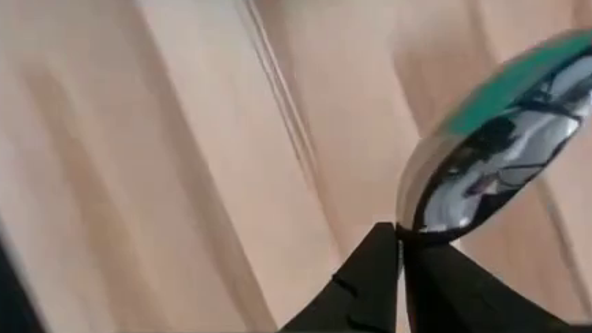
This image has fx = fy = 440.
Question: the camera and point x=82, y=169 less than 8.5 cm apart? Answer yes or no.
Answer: no

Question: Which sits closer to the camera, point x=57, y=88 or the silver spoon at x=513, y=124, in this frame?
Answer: The nearer one is the silver spoon at x=513, y=124.

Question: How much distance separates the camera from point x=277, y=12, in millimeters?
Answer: 186 mm.

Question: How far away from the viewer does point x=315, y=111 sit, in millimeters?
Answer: I'd say 188 mm.

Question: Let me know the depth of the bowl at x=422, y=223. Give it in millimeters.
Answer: I'd say 93 mm.

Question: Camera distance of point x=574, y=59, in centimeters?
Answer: That's 8.4 cm.

